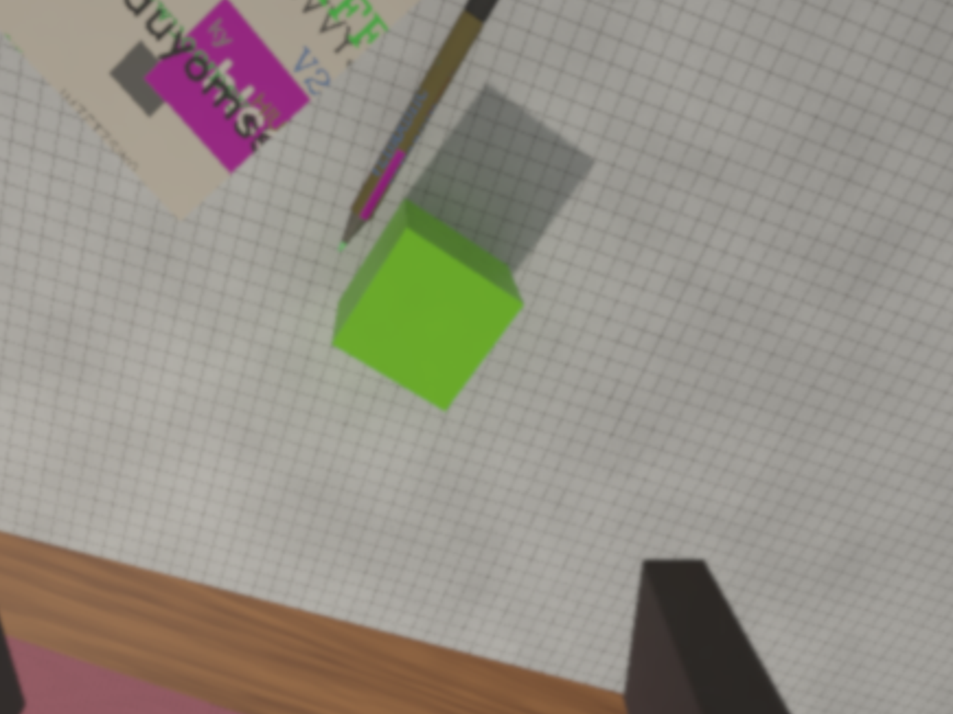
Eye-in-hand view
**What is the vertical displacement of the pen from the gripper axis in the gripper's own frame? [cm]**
Up by 1.1 cm.

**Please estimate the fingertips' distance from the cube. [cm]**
Around 25.8 cm.

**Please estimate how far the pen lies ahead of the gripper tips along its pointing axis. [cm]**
Around 29.7 cm.

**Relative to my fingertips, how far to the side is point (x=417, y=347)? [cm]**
Right by 1.4 cm.

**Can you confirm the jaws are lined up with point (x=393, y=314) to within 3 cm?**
No.

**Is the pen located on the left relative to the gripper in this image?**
No.

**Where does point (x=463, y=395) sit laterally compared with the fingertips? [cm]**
Right by 3.6 cm.

